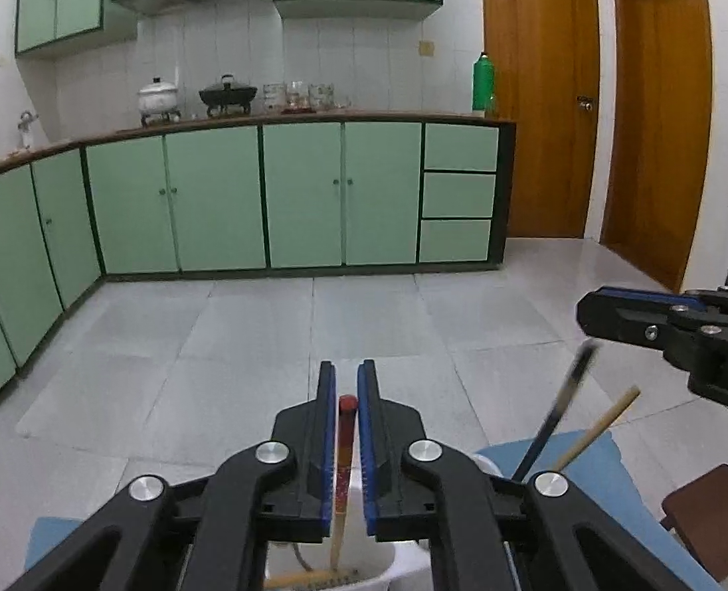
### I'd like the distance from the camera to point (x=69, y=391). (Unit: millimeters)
Point (x=69, y=391) sits about 1098 mm away.

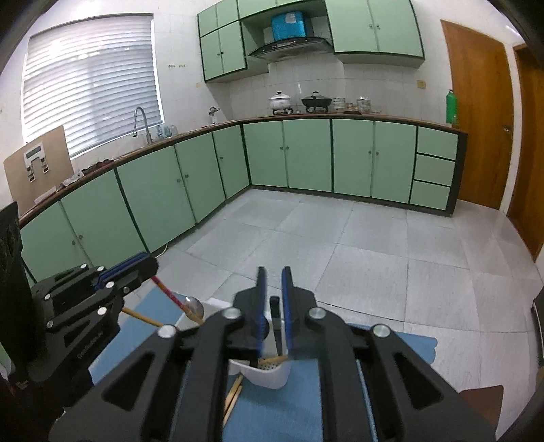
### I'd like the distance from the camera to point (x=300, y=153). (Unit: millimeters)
Point (x=300, y=153) sits about 1823 mm away.

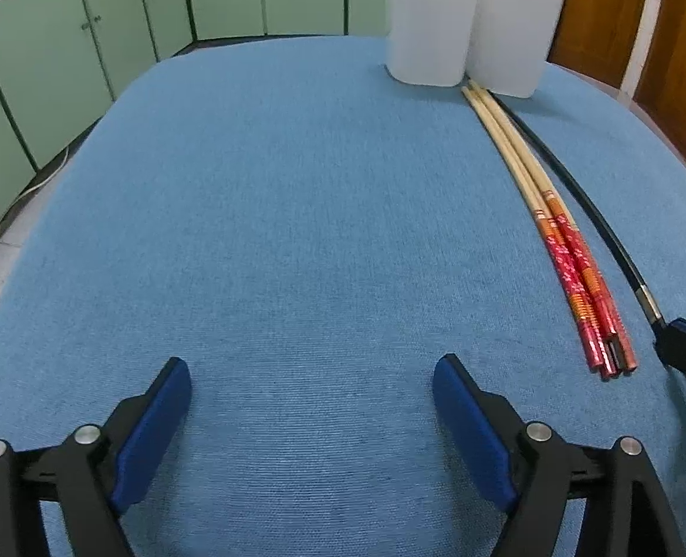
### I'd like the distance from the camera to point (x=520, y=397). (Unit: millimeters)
Point (x=520, y=397) sits about 117 mm away.

